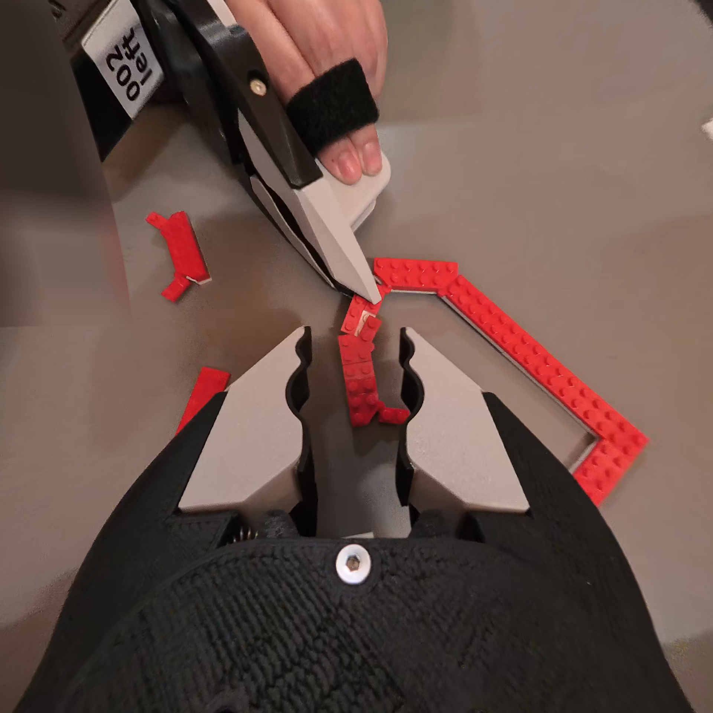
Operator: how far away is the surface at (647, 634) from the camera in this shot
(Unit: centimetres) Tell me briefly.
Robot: Its depth is about 4.5 centimetres.
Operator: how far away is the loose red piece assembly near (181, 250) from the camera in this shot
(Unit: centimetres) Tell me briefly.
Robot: Its depth is about 18.1 centimetres.
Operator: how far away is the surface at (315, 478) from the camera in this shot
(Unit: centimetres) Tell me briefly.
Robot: Its depth is about 15.5 centimetres.
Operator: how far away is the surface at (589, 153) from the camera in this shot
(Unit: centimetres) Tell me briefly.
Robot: Its depth is about 20.6 centimetres.
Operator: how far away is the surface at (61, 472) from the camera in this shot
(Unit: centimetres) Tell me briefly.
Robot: Its depth is about 15.8 centimetres.
